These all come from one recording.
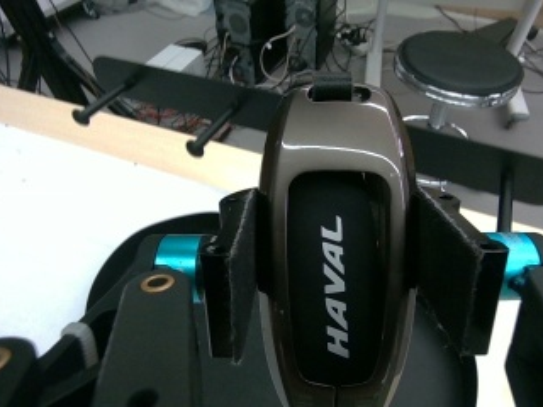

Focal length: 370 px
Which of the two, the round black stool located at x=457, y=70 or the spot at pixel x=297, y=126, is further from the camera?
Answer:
The round black stool located at x=457, y=70.
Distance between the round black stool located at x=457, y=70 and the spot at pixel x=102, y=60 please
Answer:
90 cm.
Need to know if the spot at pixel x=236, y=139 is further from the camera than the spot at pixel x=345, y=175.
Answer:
Yes.
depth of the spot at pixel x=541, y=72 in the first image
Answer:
182 cm.
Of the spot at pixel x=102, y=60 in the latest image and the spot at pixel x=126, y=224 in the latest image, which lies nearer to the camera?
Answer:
The spot at pixel x=102, y=60 in the latest image.
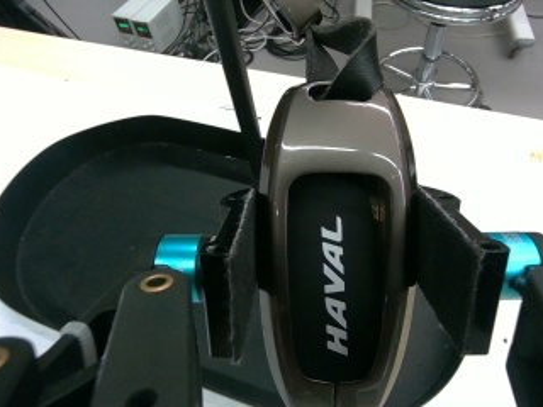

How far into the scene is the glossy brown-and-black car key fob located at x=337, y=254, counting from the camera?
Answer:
9 cm.
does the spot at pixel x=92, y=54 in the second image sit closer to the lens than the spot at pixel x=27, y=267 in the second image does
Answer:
No.
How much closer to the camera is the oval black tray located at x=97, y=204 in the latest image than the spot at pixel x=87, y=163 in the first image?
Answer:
16 cm.
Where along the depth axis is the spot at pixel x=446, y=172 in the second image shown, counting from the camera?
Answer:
29 cm.
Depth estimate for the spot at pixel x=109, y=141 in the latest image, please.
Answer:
29 cm.
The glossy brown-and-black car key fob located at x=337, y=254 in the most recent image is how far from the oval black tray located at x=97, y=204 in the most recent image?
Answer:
24 cm.
